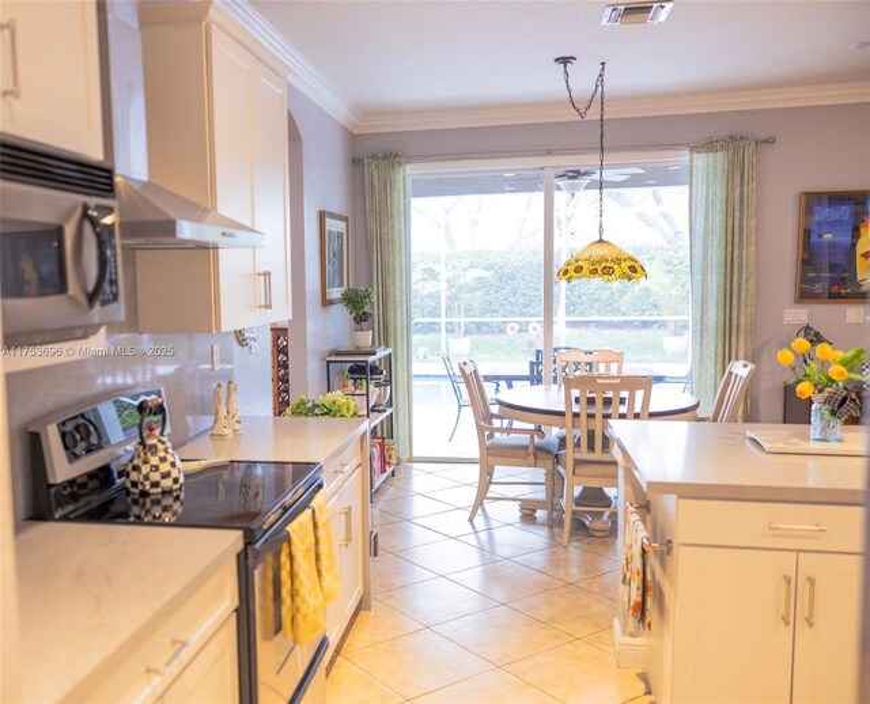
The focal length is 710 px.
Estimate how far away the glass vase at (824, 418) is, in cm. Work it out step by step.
Endpoints: (826, 393), (824, 442)
Actual size ≈ 16.5 cm
Size in pixels = √((826 − 824)² + (442 − 393)²) = 49 px
Depth = focal length × actual size / size in pixels = 710 × 16.5 / 49 = 239.1 cm
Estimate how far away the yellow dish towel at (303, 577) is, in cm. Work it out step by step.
Endpoints: (300, 514), (304, 645)
Actual size ≈ 37.1 cm
Size in pixels = √((304 − 300)² + (645 − 514)²) = 131 px
Depth = focal length × actual size / size in pixels = 710 × 37.1 / 131 = 201.1 cm
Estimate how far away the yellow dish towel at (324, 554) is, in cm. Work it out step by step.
Endpoints: (319, 491), (331, 604)
Actual size ≈ 35.6 cm
Size in pixels = √((331 − 319)² + (604 − 491)²) = 114 px
Depth = focal length × actual size / size in pixels = 710 × 35.6 / 114 = 221.7 cm
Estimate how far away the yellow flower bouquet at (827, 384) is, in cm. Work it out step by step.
Endpoints: (776, 359), (866, 359)
Actual size ≈ 29.9 cm
Size in pixels = 866 − 776 = 90 px
Depth = focal length × actual size / size in pixels = 710 × 29.9 / 90 = 235.9 cm
